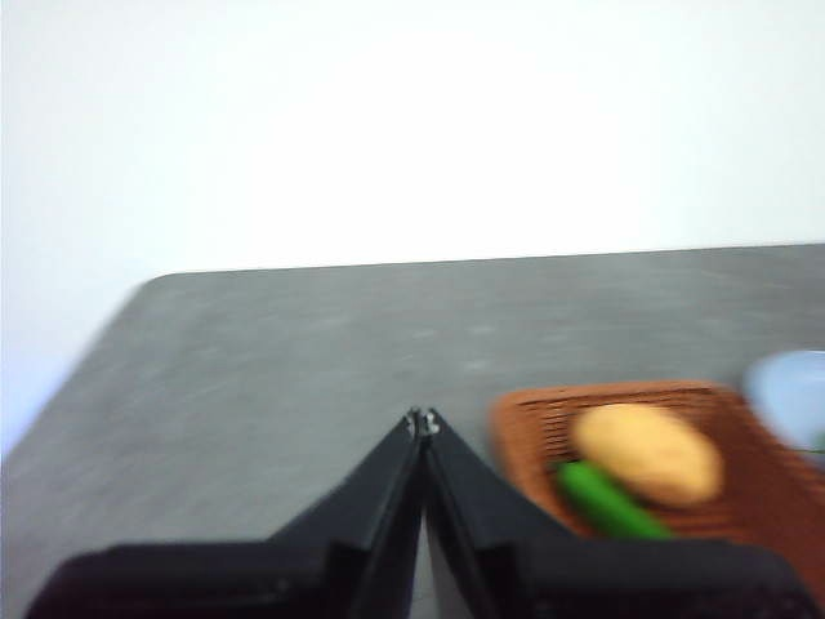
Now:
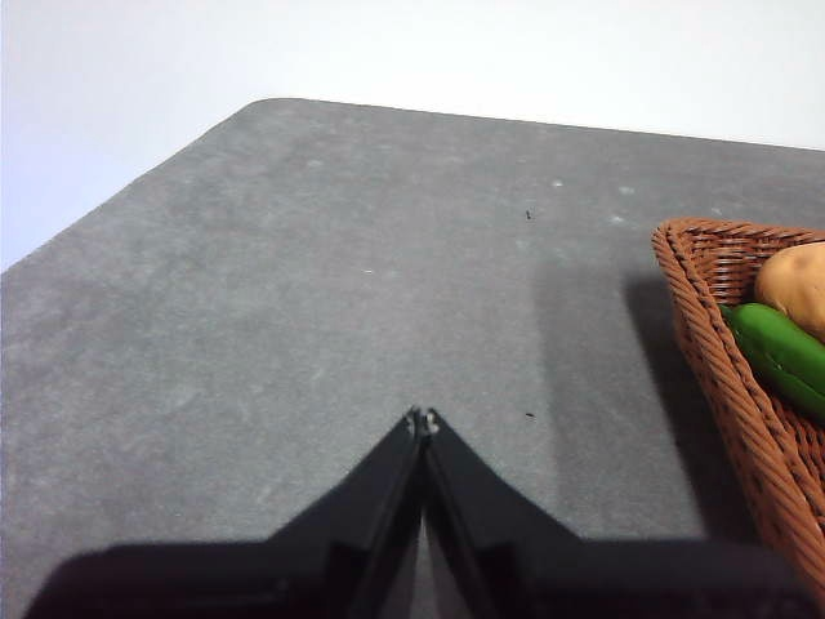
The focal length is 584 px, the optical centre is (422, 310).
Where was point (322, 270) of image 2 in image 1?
[223, 484]
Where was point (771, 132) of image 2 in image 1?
[595, 243]
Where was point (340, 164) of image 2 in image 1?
[228, 349]
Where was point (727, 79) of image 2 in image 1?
[550, 209]
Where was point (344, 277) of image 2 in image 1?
[244, 489]
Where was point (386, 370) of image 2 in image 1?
hidden
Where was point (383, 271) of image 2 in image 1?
[278, 473]
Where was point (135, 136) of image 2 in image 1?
[21, 333]
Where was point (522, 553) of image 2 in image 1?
on the gripper
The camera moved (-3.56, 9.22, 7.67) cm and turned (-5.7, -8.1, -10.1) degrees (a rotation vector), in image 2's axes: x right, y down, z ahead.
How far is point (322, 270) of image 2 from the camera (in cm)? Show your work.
Same point in image 1: (223, 484)
Lens distortion: small
Without the rotation = (223, 484) rotated by (5.7, 8.1, 10.1) degrees = (294, 389)
Shift in y = 389 − 270 = 119 px
Pixels from centre = 389 − 310 = 79 px
Depth = (focal length × move down − pixels from centre × move ahead) / shift = (584 × 9.22 − 79 × 7.67) / 119 = (5384.48 − 605.93) / 119 = 4778.55 / 119 = 40.2 cm
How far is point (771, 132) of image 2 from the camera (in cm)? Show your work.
Same point in image 1: (595, 243)
Lens distortion: small
Without the rotation = (595, 243) rotated by (5.7, 8.1, 10.1) degrees = (708, 219)
Shift in y = 219 − 132 = 87 px
Pixels from centre = 219 − 310 = -91 px
Depth = (focal length × move down − pixels from centre × move ahead) / shift = (584 × 9.22 − (-91) × 7.67) / 87 = (5384.48 − (-697.97)) / 87 = 6082.45 / 87 = 69.9 cm
